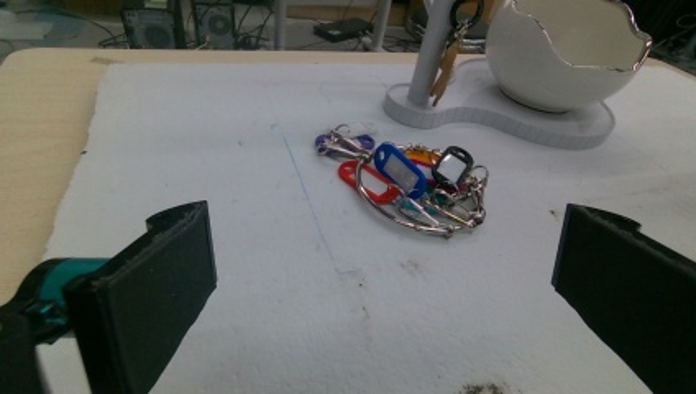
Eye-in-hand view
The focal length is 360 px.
### need distance the white bowl stand at 501,115 to the point at 220,370
I need it in centimetres.
30.3 cm

### what depth is the white bowl stand at 501,115 at
I need it in centimetres.
32.8 cm

### Tell me the distance from the viewpoint to the point at 404,73. I need it in centimetres.
39.7 cm

### From where this photo was taken, how far away is the point at 69,58? I need it in centimetres.
35.2 cm

### Which of the two, the point at 220,370 or the point at 608,158, is further from the camera?
the point at 608,158

### Work out how far the point at 301,84 is from the camera's viewpoint. I need it in centimetres.
34.0 cm

